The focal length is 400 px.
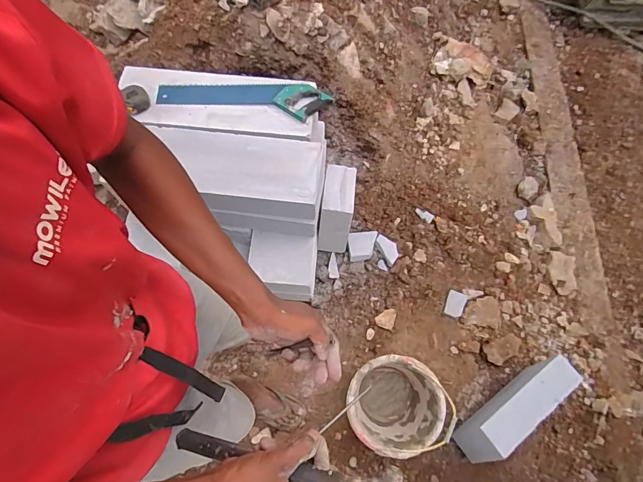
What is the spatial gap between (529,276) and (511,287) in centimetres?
10.4

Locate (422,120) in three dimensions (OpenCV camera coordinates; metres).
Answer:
(0.422, -0.507, 1.675)

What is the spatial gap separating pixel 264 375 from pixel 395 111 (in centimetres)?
113.1

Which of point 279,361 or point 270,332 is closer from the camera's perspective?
point 270,332

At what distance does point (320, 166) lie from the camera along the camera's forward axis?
1.108 metres

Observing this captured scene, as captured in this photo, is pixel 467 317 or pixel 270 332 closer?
pixel 270 332

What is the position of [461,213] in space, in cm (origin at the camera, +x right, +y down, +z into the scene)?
(57.1, -11.1, 162.9)

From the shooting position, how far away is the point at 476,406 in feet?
4.443

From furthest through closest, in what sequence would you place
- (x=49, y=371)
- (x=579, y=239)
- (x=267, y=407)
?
(x=579, y=239), (x=267, y=407), (x=49, y=371)

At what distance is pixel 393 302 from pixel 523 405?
50.0cm

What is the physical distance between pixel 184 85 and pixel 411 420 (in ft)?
4.135

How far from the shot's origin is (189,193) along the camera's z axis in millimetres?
470

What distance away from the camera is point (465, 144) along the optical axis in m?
1.713

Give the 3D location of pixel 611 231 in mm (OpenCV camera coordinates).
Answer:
(1258, -40, 1732)

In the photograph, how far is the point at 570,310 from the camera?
1594mm

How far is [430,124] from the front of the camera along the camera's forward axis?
1.691m

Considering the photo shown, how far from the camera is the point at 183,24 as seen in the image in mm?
1353

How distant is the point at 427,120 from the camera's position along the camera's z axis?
1.689 meters

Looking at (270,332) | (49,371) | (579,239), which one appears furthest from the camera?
(579,239)

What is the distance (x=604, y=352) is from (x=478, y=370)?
0.548m

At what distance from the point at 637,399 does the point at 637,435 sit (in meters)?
0.123

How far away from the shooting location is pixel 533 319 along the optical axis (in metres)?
1.543

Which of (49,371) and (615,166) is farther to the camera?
(615,166)
